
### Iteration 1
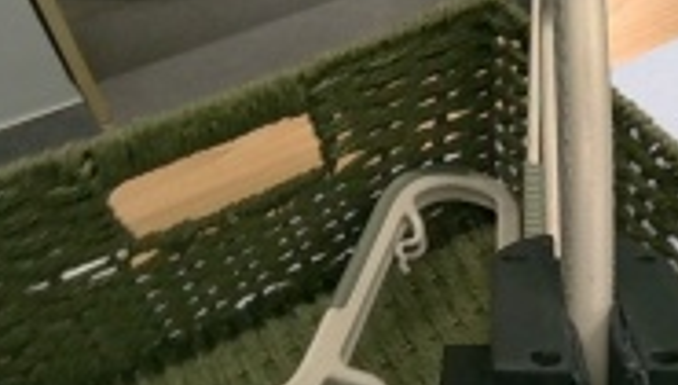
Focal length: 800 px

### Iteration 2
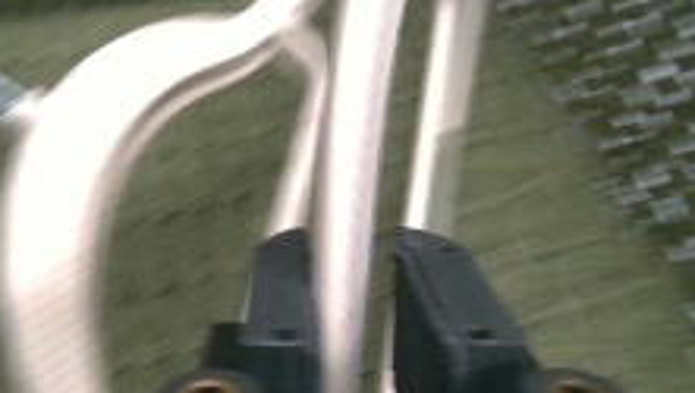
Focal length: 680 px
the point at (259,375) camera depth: 74 millimeters.
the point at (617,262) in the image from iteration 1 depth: 97 millimeters.
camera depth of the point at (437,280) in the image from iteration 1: 370 millimeters.
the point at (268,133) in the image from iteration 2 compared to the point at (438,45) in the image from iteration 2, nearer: The point at (268,133) in the image from iteration 2.
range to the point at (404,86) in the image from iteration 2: 287 millimeters.
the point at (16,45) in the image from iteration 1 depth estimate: 1365 millimeters.
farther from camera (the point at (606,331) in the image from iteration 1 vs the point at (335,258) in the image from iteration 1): The point at (335,258) in the image from iteration 1.
